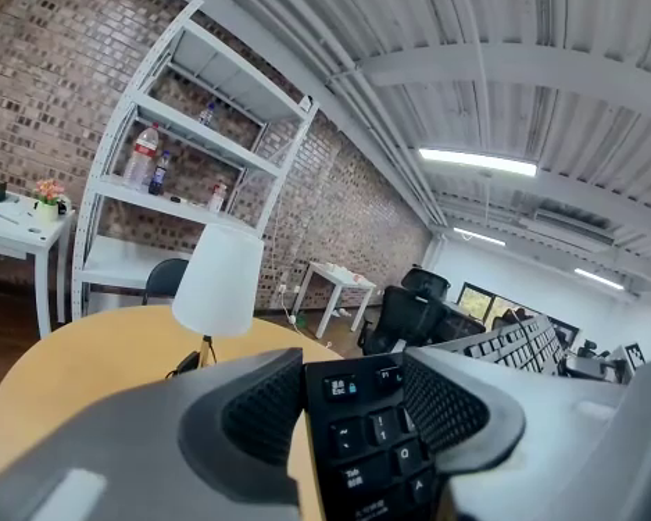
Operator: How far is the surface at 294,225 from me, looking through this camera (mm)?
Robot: 2311 mm
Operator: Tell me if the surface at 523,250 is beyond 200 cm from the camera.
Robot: yes
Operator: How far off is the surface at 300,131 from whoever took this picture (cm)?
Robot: 125.6 cm
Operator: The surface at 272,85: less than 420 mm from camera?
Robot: no
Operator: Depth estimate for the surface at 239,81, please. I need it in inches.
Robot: 39.4 in
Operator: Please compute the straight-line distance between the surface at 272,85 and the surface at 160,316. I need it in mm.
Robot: 1271 mm
